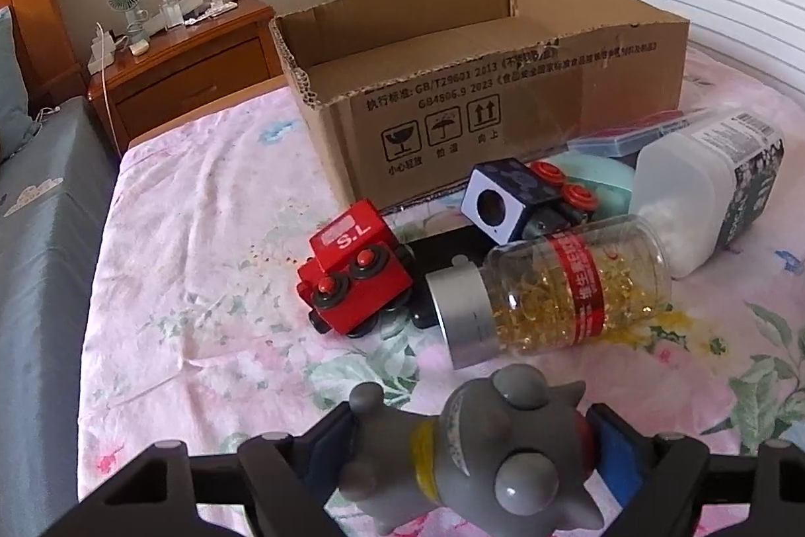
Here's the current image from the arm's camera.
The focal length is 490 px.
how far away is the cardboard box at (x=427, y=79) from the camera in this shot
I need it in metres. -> 0.224 m.
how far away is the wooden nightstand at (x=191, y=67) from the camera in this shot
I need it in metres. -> 0.894 m.
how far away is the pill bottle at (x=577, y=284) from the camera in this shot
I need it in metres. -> 0.177 m.
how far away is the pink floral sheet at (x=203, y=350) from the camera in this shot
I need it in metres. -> 0.219 m.
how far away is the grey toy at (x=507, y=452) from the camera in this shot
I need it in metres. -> 0.120 m.
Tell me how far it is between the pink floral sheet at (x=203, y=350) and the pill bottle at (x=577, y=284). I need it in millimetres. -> 181 mm.
